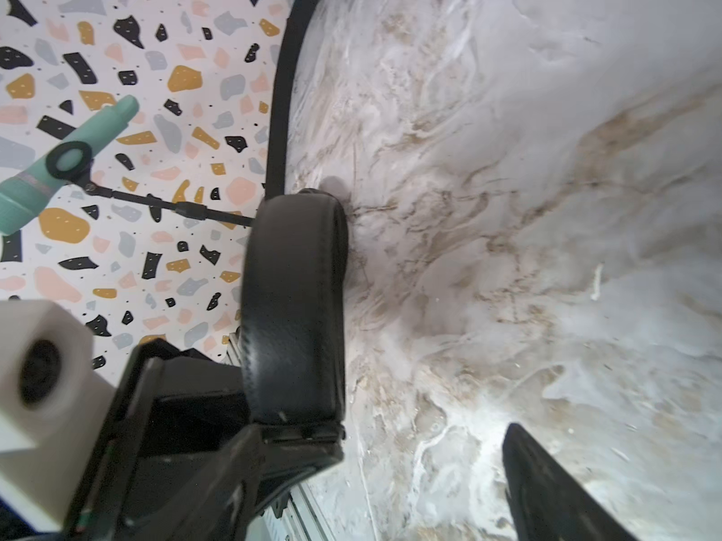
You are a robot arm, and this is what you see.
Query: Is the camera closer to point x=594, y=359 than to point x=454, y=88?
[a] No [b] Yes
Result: [b] Yes
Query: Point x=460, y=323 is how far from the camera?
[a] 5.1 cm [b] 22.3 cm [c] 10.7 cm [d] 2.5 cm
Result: [b] 22.3 cm
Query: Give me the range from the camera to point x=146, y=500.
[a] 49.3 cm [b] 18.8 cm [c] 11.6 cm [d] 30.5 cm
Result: [c] 11.6 cm
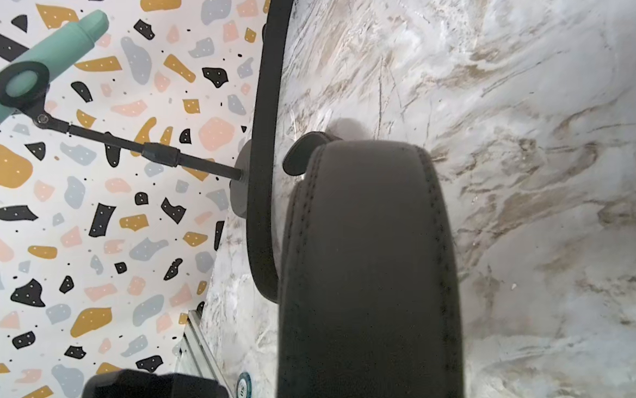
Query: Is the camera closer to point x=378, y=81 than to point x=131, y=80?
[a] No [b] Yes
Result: [b] Yes
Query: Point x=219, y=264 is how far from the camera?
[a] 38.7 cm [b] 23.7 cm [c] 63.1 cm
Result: [c] 63.1 cm
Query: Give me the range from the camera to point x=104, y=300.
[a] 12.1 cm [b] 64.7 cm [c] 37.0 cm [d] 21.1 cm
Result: [b] 64.7 cm
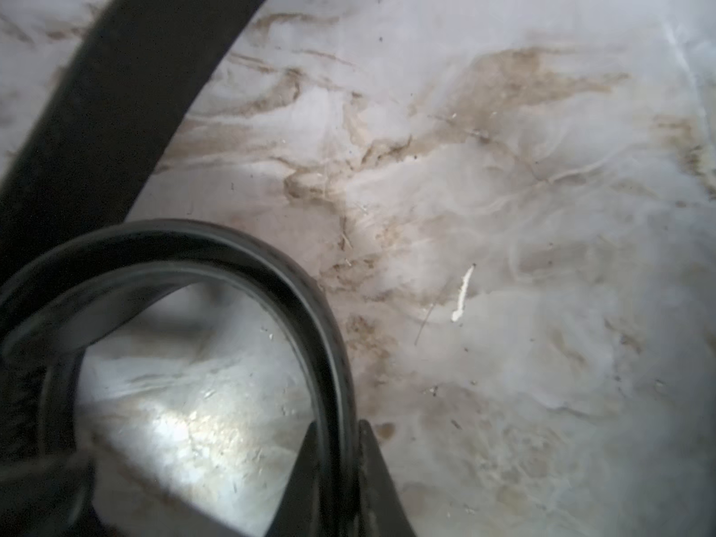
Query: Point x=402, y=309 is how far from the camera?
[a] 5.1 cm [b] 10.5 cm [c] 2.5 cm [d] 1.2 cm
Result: [b] 10.5 cm
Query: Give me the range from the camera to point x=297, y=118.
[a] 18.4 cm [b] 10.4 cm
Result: [b] 10.4 cm
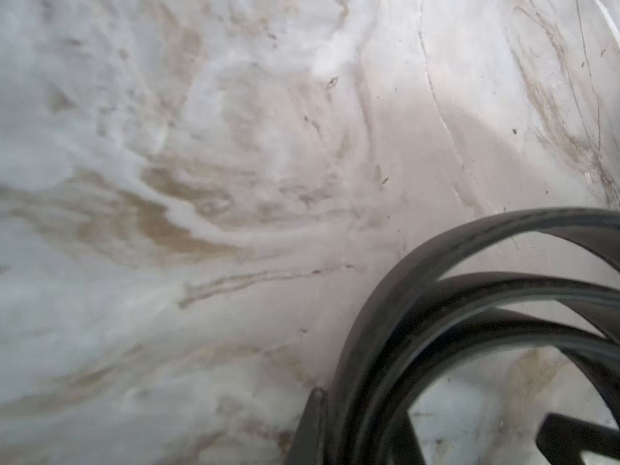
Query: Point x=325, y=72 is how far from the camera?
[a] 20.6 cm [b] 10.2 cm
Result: [b] 10.2 cm
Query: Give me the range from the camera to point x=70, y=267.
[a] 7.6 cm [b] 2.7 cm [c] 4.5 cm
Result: [a] 7.6 cm
